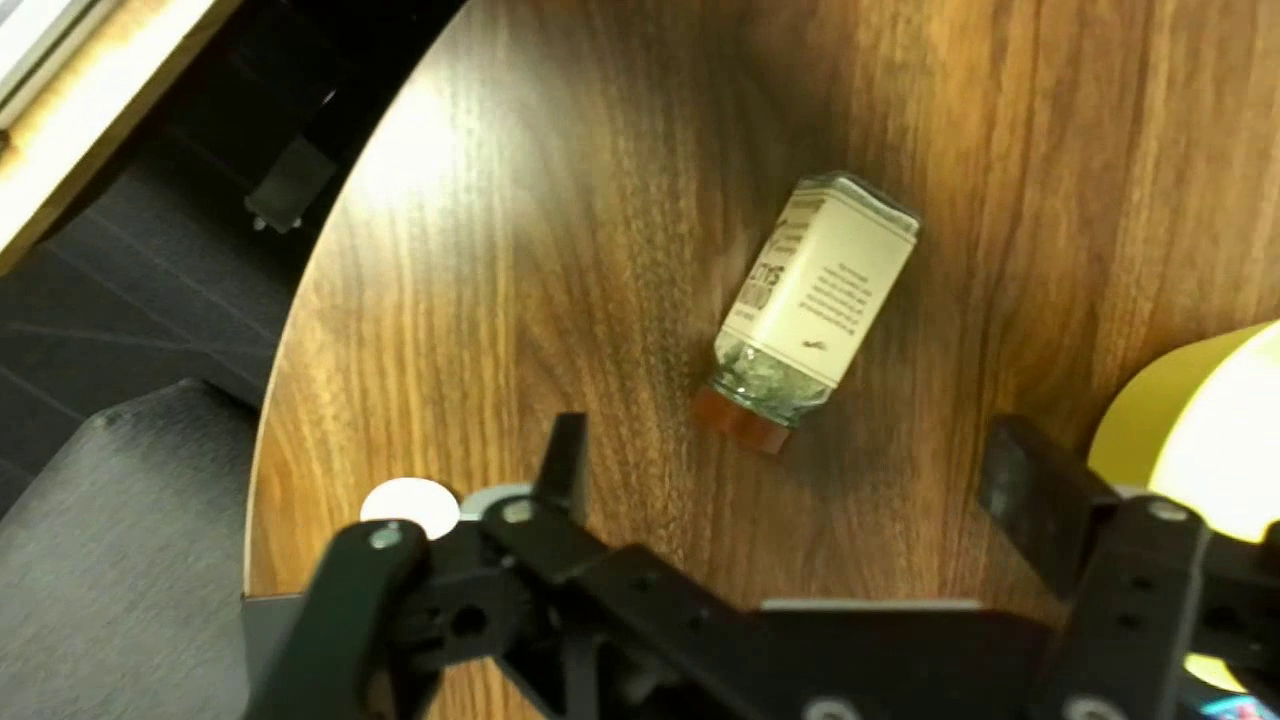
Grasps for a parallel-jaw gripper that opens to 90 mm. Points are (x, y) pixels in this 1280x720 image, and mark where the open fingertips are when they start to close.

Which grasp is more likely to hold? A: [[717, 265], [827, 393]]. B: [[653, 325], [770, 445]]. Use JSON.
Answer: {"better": "A", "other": "off_balance"}

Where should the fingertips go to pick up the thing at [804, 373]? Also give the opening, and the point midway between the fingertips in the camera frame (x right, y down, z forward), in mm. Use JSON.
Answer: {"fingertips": [[707, 243], [879, 341]], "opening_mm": 88, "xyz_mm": [62, -28, 302]}

